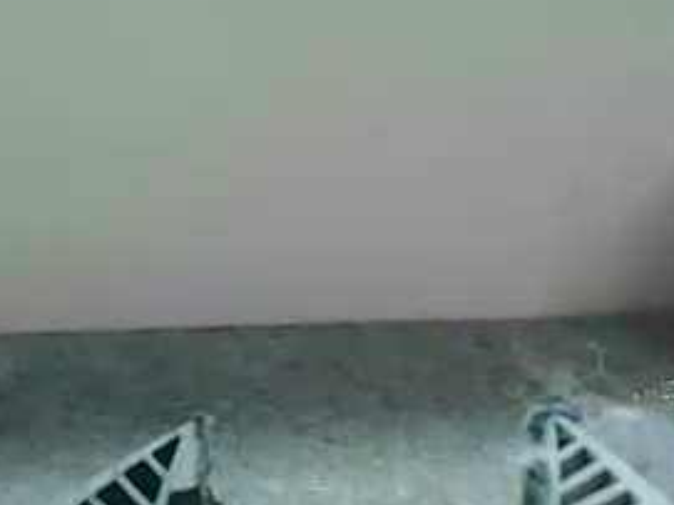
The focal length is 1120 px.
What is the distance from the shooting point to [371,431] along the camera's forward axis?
0.49 metres

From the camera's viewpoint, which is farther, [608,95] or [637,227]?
[637,227]

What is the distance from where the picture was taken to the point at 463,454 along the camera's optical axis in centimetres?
49.4

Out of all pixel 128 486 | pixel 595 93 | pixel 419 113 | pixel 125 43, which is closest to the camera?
pixel 128 486

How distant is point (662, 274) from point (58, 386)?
0.37m

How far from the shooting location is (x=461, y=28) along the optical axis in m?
0.53

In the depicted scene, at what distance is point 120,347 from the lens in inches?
20.09

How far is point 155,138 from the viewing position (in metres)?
0.49

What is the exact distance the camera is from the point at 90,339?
511 millimetres

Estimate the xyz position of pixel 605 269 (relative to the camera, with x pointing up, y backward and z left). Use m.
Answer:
(-0.010, -0.644, -0.151)

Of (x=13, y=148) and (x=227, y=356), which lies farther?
(x=227, y=356)

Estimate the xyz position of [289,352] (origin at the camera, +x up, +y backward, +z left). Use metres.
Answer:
(-0.048, -0.541, 0.023)

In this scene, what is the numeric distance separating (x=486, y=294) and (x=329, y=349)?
0.11 metres

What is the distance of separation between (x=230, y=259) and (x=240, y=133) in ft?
0.21

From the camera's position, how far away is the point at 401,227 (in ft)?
1.87

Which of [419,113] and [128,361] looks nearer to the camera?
[128,361]

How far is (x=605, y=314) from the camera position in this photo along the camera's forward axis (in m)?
0.66

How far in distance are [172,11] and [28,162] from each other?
3.46 inches

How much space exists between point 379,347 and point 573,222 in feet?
0.44

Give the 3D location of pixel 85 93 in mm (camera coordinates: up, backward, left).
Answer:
(67, -464, 105)

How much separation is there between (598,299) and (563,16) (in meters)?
0.18

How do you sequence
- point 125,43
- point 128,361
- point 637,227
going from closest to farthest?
point 125,43 < point 128,361 < point 637,227

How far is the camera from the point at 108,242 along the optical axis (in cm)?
50.1
